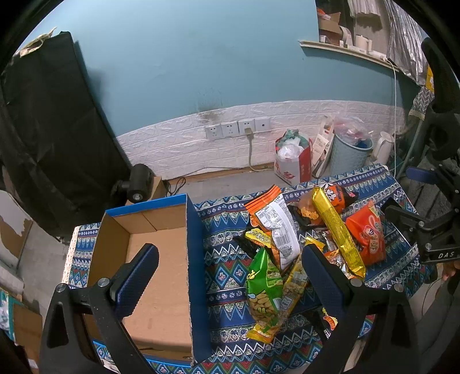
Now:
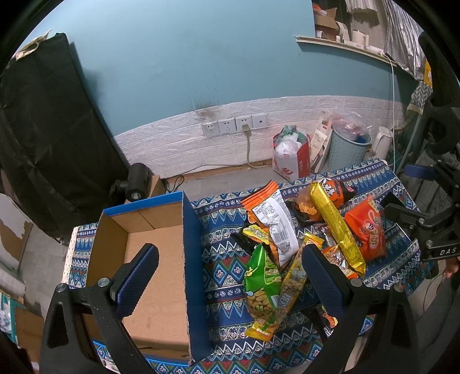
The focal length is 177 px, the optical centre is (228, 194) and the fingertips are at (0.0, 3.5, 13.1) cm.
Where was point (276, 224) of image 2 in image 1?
[279, 228]
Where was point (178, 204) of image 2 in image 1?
[182, 207]
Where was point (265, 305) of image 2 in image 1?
[267, 307]
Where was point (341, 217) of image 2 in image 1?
[342, 222]
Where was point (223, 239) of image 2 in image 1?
[226, 242]
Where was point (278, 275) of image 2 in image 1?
[280, 278]
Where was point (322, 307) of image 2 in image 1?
[323, 310]
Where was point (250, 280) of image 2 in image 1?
[252, 282]
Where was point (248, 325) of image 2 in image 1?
[249, 327]
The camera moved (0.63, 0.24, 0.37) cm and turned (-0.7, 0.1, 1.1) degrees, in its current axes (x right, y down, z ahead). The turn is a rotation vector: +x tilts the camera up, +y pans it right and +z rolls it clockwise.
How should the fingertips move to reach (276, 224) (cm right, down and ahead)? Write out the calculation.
Same point in image 1: (279, 228)
Lens distortion: small
Corrected for the turn = (279, 228) rotated by (0.7, -0.1, -1.1) degrees = (279, 225)
Parallax in x = 279 - 276 = 3 px, too small to triangulate
Depth by eye: about 28.8 cm
Right of the camera: about 8.1 cm
Down from the camera: about 5.2 cm
Offset = (right, down, depth) - fingertips = (8.1, 5.2, 28.8) - (0.0, 3.5, 13.1) = (8.1, 1.7, 15.7) cm
Would closing now pinch that exact spot? no
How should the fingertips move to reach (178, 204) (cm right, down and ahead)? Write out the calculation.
Same point in image 1: (182, 207)
Lens distortion: small
Corrected for the turn = (182, 207) rotated by (0.7, -0.1, -1.1) degrees = (182, 206)
Parallax in x = 182 - 178 = 4 px, too small to triangulate
Depth by eye: about 35.5 cm
Right of the camera: about -10.3 cm
Down from the camera: about 2.3 cm
Offset = (right, down, depth) - fingertips = (-10.3, 2.3, 35.5) - (0.0, 3.5, 13.1) = (-10.3, -1.2, 22.4) cm
Would closing now pinch that exact spot? no
